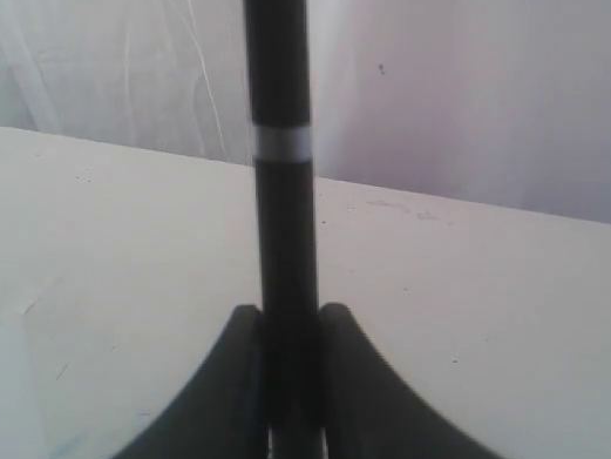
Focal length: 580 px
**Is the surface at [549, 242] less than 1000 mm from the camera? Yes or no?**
Yes.

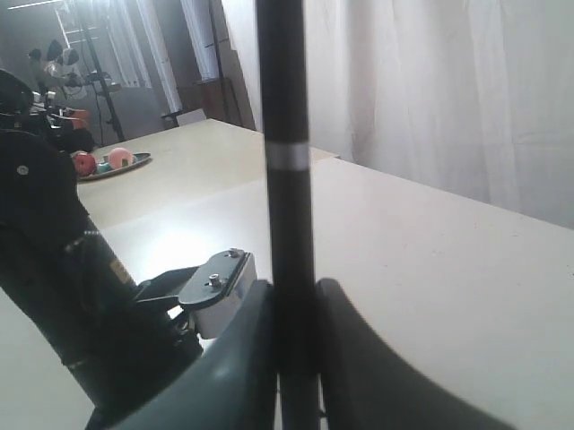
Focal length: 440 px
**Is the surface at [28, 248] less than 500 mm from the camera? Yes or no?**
Yes.

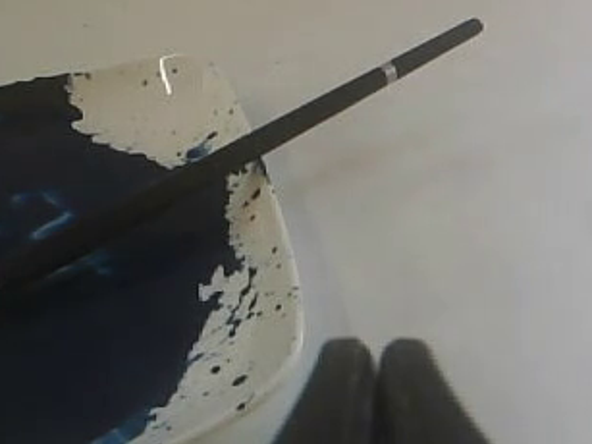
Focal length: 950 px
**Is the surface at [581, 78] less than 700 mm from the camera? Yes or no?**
Yes.

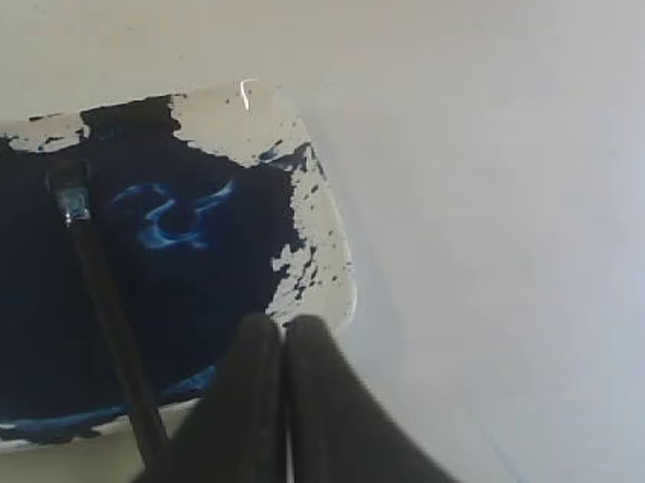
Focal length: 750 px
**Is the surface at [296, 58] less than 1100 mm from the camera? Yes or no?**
Yes.

